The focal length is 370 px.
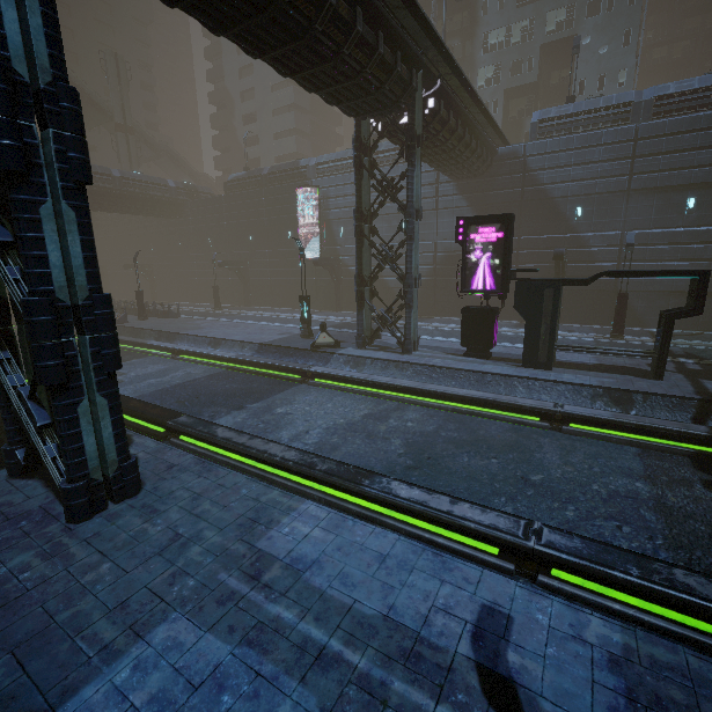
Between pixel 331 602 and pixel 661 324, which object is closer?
pixel 331 602

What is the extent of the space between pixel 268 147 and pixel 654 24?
5301 centimetres

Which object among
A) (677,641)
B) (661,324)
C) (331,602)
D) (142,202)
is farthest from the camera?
(142,202)

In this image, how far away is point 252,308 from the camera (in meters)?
38.7

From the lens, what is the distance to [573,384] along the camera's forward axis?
1305cm

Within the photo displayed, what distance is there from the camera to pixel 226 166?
57.5 meters

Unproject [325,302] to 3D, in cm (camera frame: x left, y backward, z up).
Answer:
(295, -3590, 520)

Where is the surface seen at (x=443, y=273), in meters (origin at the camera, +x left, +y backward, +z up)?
(-6.92, -29.17, 6.50)

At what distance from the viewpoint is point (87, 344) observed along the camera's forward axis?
5907 millimetres

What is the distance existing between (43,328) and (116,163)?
227ft

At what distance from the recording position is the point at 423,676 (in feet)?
12.5

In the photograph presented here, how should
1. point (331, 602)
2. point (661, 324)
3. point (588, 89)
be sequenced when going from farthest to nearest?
1. point (588, 89)
2. point (661, 324)
3. point (331, 602)

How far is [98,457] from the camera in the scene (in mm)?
6525

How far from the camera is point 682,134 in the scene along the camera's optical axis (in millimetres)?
20690

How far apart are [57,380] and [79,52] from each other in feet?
246

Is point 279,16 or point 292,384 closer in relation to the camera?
point 279,16

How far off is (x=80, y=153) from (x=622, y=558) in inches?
404

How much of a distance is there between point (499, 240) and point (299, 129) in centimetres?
4604

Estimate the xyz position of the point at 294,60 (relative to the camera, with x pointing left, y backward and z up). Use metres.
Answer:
(1.88, -11.16, 9.02)

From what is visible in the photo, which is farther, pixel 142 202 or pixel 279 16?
pixel 142 202

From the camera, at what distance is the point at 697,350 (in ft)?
57.3

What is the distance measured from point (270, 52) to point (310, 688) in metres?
13.9

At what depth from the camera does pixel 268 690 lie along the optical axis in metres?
3.70
